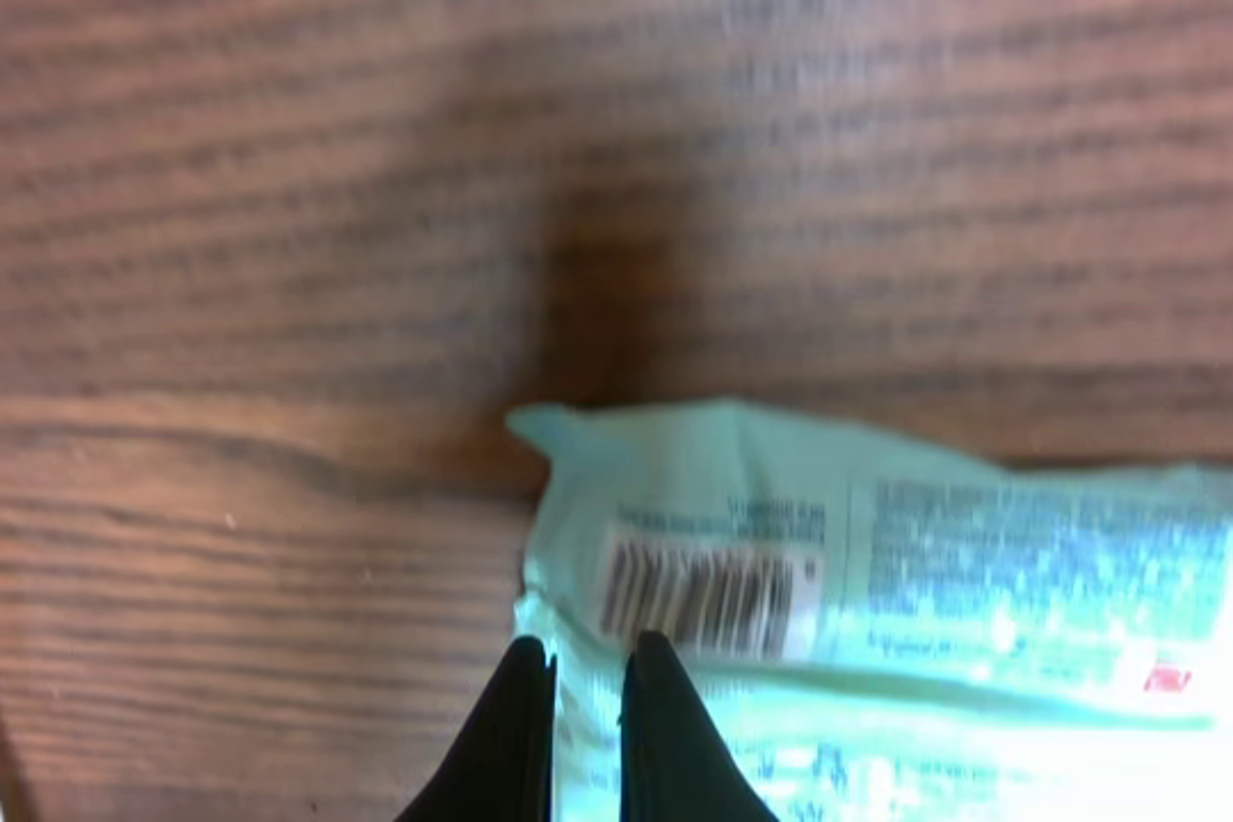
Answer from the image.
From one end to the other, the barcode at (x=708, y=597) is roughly 2 cm.
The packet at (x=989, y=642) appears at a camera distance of 9 cm.
